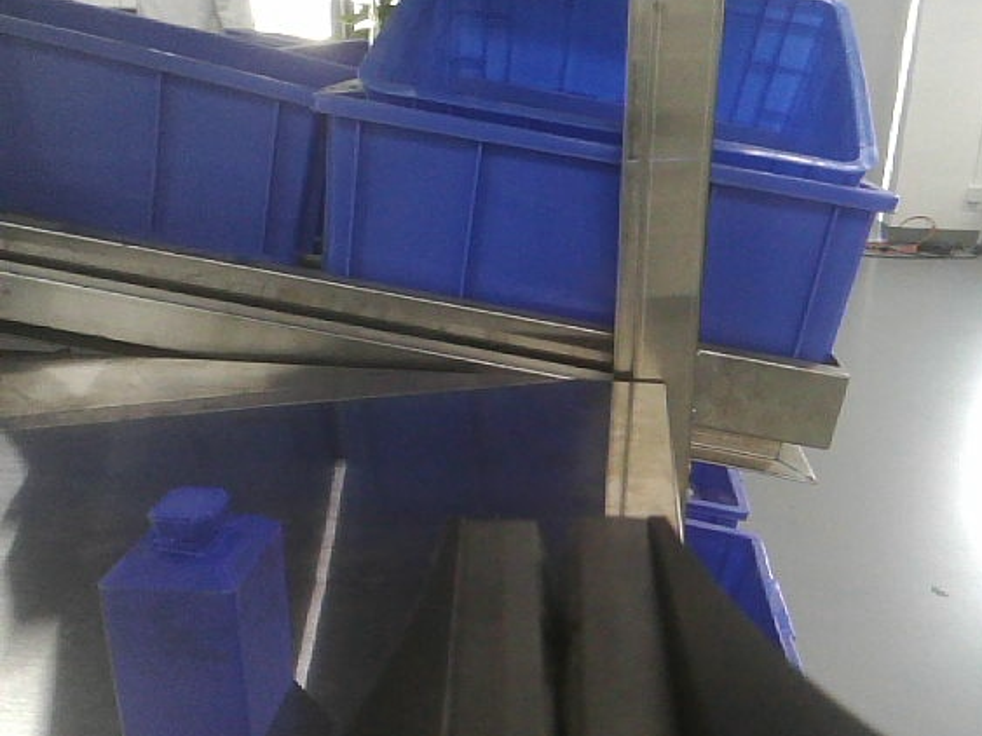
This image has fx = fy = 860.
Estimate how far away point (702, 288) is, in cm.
67.0
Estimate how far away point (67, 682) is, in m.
0.333
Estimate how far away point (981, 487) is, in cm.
232.3
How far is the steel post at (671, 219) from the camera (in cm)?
65.3
